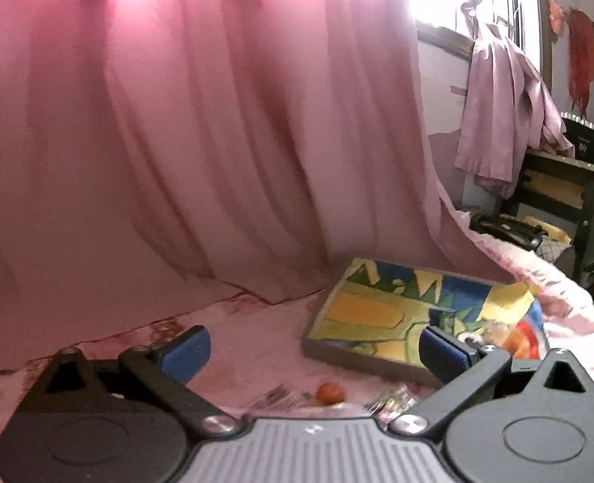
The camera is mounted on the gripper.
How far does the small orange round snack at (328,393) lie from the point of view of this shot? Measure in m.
Approx. 0.328 metres.

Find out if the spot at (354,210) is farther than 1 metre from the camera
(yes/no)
No.

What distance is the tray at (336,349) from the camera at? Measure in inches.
Approx. 15.3 inches.

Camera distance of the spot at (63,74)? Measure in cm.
Approx. 37.2 centimetres.

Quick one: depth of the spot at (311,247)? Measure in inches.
Approx. 24.9 inches.

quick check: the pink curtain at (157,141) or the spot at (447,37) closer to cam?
The pink curtain at (157,141).

